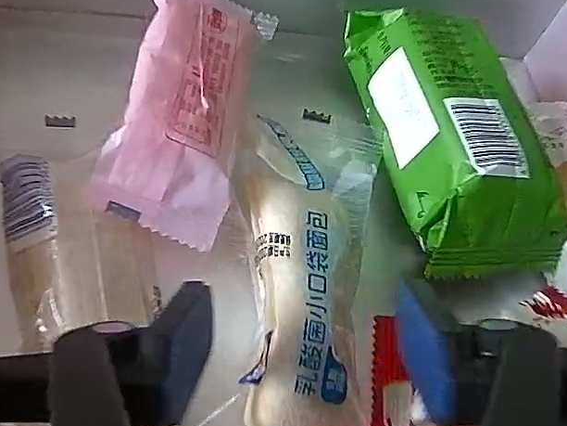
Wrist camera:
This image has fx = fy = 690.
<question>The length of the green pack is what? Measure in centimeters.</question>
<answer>9.7 cm.</answer>
